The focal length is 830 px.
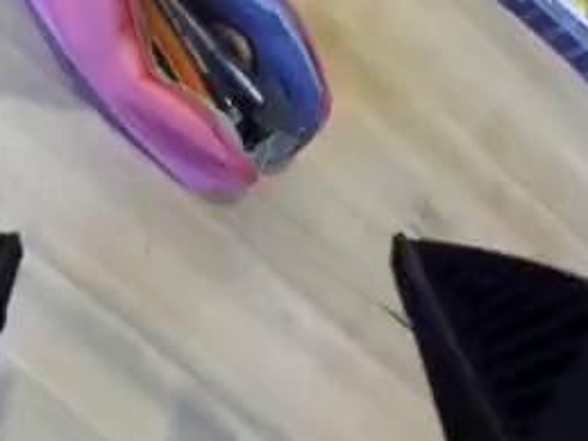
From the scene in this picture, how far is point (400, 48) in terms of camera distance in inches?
24.51

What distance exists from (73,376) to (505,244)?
0.329m

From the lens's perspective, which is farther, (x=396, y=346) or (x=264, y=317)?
(x=396, y=346)

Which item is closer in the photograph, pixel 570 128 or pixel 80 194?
pixel 80 194

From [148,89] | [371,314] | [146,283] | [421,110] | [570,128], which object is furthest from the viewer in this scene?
[570,128]

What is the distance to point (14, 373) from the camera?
1.514 feet

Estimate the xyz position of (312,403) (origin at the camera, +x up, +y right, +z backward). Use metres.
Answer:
(-0.116, 0.010, -0.540)

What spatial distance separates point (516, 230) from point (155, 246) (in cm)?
28.0

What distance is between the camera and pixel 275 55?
1.620ft

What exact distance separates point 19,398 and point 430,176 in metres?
0.324

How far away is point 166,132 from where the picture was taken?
49.0 centimetres

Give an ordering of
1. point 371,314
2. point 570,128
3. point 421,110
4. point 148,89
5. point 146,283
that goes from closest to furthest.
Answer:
point 148,89 → point 146,283 → point 371,314 → point 421,110 → point 570,128

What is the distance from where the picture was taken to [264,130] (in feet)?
1.700

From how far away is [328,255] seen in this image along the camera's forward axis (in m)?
0.564

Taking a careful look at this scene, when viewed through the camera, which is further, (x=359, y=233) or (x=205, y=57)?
(x=359, y=233)

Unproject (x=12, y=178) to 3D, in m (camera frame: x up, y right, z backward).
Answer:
(0.025, -0.167, -0.478)

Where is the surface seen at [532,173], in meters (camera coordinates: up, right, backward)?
(0.036, 0.179, -0.656)

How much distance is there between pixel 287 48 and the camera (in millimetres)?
479

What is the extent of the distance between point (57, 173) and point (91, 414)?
0.472 feet

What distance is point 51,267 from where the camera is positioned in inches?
18.91

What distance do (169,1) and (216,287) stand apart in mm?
182

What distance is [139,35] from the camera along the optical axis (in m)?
0.459

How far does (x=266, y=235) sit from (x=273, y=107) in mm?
86
